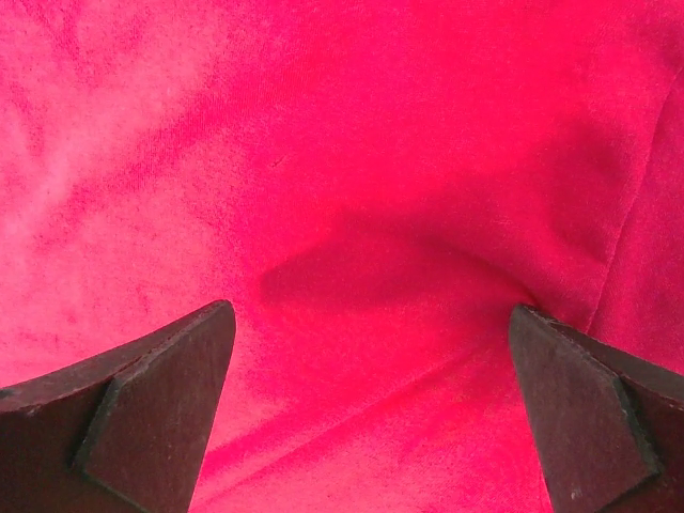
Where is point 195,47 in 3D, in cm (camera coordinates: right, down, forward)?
(-4.2, -6.0, 13.7)

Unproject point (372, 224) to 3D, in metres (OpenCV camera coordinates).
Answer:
(0.010, -0.010, 0.142)

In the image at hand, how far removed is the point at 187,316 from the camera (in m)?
0.13

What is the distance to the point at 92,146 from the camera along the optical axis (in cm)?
15.6

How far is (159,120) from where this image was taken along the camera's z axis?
0.482 feet

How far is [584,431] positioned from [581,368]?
1.3cm

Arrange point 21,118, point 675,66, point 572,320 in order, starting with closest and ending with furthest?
point 675,66
point 572,320
point 21,118

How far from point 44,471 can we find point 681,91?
0.520ft

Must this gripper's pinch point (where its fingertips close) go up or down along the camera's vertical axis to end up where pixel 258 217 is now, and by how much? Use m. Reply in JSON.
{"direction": "up", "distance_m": 0.030}

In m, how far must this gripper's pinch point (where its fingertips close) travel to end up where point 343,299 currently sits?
0.01

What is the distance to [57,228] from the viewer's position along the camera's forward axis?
0.557 feet

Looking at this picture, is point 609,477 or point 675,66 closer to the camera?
point 609,477

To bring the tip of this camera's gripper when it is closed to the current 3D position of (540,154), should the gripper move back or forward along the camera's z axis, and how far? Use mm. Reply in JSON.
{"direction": "back", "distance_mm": 25}

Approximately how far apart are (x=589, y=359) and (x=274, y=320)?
102mm

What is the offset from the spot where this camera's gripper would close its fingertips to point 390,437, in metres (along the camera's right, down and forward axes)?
(0.008, 0.049, 0.021)

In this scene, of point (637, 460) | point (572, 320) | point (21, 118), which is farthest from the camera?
point (21, 118)

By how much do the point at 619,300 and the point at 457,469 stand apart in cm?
8.5

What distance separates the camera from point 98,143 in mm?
155

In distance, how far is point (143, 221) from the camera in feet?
0.53

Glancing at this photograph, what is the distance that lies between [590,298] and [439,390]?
58 mm

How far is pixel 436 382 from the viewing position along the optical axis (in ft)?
0.52

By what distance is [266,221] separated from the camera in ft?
0.49

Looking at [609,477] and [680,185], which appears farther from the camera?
[680,185]

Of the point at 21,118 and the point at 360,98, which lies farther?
the point at 21,118

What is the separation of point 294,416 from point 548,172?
12.2 cm

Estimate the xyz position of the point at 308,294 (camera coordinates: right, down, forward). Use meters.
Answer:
(-0.011, 0.013, 0.156)

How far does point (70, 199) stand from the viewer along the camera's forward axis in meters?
0.16
